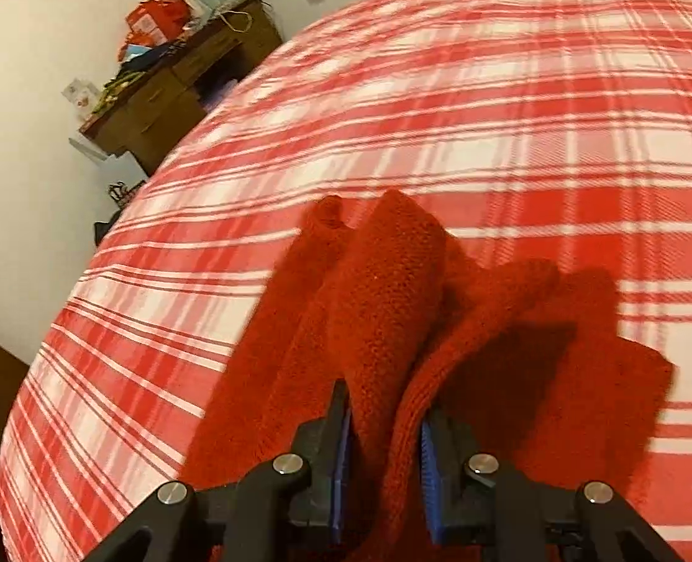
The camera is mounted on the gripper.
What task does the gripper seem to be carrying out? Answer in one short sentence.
It seems to be picking up or folding a red piece of fabric.

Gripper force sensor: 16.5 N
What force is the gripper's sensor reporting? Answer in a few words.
16.5 N

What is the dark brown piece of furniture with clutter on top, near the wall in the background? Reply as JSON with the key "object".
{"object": "desk"}

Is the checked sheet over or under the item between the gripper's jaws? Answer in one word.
Under

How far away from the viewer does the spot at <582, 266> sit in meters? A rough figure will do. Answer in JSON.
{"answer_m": 0.18}

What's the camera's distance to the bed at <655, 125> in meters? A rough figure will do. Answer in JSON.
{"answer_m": 0.20}

